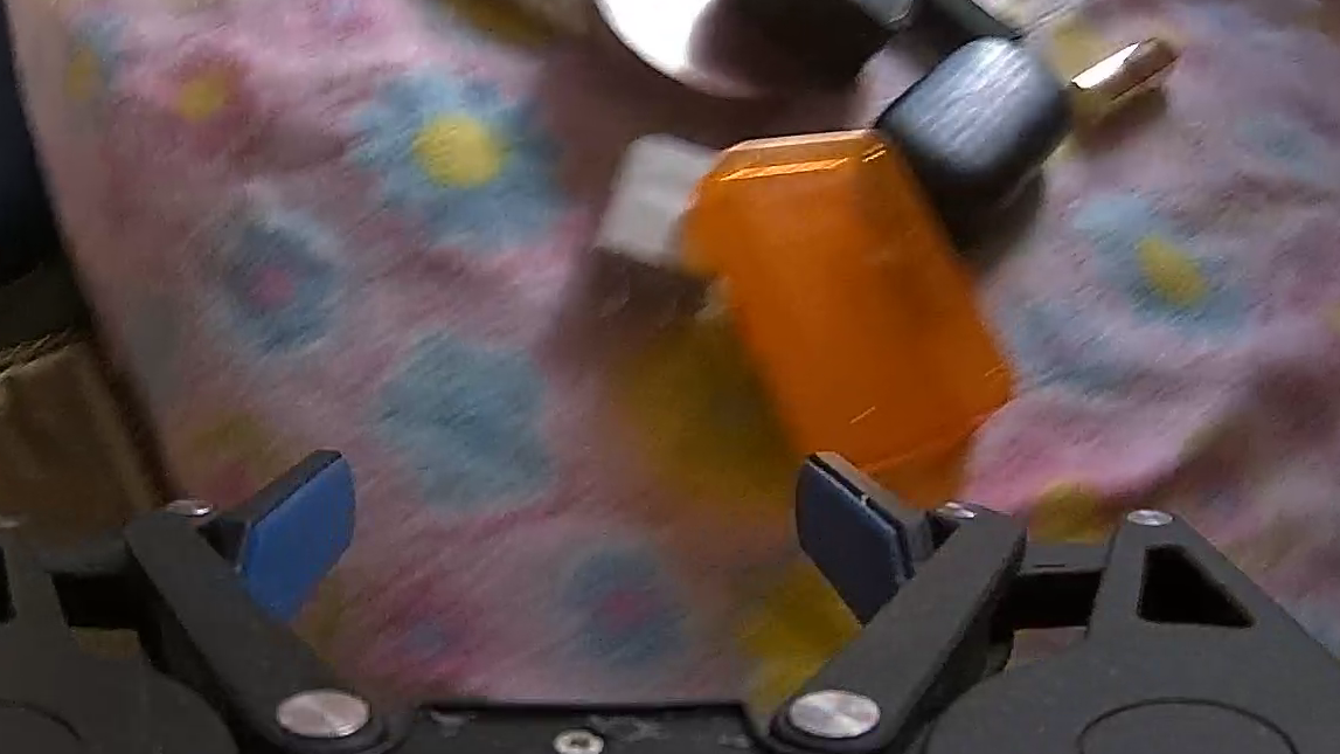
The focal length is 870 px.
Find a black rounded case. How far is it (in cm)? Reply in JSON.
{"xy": [972, 135], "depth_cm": 24.0}
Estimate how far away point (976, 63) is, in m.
0.265
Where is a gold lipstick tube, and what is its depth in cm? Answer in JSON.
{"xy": [1122, 69], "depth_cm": 29.6}
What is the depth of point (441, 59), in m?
0.276
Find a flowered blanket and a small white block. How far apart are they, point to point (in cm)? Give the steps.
Flowered blanket: pixel (352, 227), depth ≈ 24.3 cm
Small white block: pixel (651, 212), depth ≈ 22.4 cm
Gap across the image ≈ 8.4 cm
Depth gap = 24.3 - 22.4 = 1.9 cm
Straight-line distance = sqrt(gap across the image^2 + depth gap^2) = sqrt(8.4^2 + 1.9^2) = 8.6 cm
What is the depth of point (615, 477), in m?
0.201
